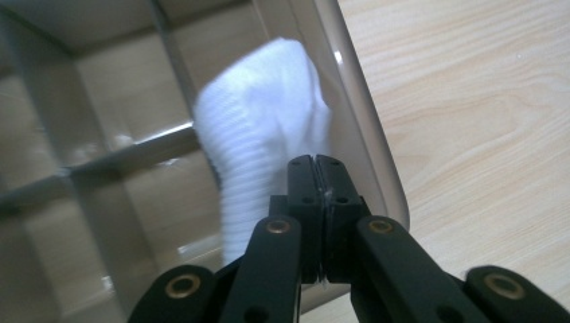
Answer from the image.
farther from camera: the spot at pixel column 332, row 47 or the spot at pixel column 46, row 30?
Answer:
The spot at pixel column 46, row 30
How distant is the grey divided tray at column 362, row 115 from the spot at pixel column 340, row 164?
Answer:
2.0cm
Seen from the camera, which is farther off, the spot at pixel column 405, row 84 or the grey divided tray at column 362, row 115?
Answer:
The spot at pixel column 405, row 84
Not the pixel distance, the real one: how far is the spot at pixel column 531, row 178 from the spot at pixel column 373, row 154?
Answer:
18.0cm
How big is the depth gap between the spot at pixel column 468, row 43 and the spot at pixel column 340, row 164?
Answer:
9.5cm
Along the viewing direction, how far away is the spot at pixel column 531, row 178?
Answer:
21.1cm
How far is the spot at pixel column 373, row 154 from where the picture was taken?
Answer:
10.9cm
